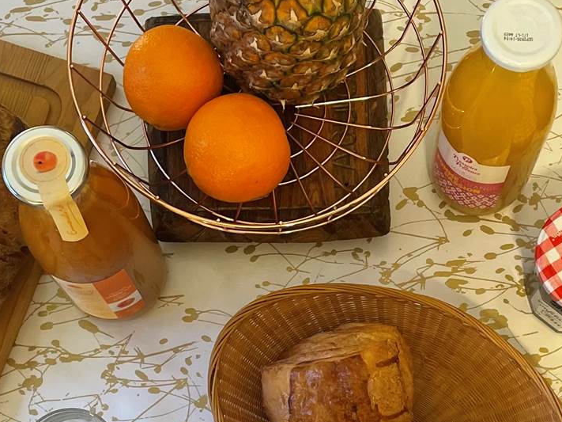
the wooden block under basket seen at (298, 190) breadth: 17 cm.
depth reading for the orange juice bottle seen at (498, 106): 60 cm.
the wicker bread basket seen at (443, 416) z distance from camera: 67 cm.
